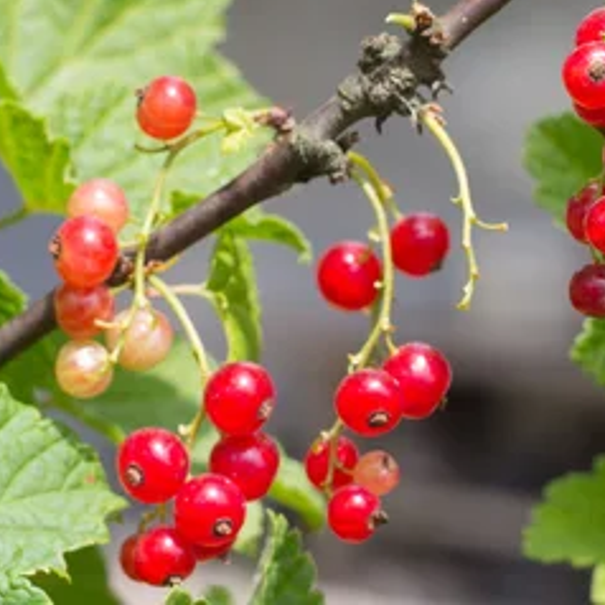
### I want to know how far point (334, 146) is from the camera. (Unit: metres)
0.311 m

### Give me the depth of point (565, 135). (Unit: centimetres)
40.6 cm

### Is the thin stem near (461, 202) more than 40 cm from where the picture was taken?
No

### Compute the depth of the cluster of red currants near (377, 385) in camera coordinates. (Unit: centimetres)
32.2 cm

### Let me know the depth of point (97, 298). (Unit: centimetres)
32.9 cm

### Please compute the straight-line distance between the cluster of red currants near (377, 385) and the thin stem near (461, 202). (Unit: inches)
1.0 in

